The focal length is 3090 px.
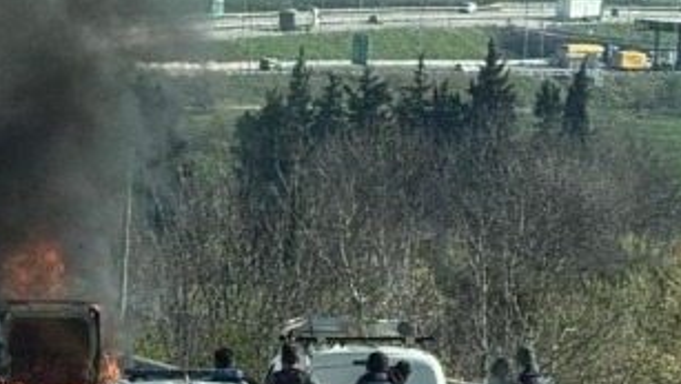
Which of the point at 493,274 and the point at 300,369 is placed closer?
the point at 300,369

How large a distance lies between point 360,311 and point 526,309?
1769 cm

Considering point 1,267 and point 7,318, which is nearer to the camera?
point 7,318

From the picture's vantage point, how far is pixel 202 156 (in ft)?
262

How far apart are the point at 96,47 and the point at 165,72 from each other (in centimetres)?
456

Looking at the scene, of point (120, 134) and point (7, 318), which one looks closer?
point (7, 318)

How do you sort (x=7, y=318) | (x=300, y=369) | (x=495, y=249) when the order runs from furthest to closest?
1. (x=495, y=249)
2. (x=7, y=318)
3. (x=300, y=369)

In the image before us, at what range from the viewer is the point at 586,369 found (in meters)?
64.5

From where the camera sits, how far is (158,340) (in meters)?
58.4

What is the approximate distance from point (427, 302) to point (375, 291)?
3721mm

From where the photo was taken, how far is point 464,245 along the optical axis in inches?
3060

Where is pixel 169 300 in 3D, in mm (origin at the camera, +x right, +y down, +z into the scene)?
(-3197, 2036, 57896)

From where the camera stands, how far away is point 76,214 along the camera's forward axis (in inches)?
1890

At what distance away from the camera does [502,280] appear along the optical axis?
69.4 m

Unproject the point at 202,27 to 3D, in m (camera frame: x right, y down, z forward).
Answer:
(-2.62, -3.13, 59.04)

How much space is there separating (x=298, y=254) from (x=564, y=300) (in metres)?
10.7

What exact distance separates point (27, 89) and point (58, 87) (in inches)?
28.3

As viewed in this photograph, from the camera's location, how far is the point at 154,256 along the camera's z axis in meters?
61.3

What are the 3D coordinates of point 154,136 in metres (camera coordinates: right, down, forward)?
(-3.32, -0.99, 55.19)

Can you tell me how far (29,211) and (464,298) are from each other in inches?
964

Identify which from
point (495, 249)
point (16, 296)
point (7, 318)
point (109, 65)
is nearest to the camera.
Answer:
point (7, 318)

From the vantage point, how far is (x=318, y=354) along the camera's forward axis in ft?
80.1

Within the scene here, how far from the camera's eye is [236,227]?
6485 cm
